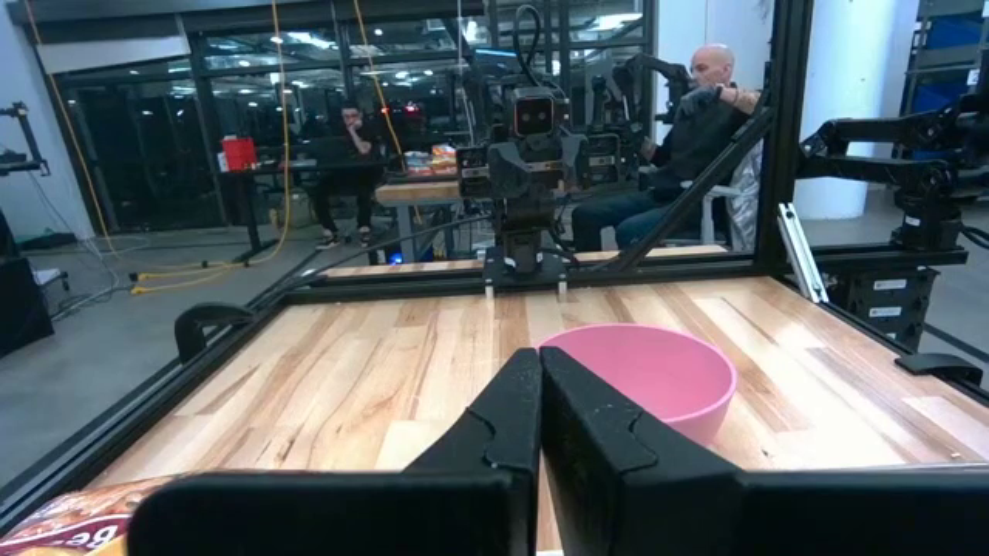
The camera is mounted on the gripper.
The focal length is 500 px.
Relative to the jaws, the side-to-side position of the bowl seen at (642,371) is 11.0 cm right.
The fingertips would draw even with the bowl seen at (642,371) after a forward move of 27.3 cm.
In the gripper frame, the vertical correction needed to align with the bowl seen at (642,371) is 15.7 cm down.
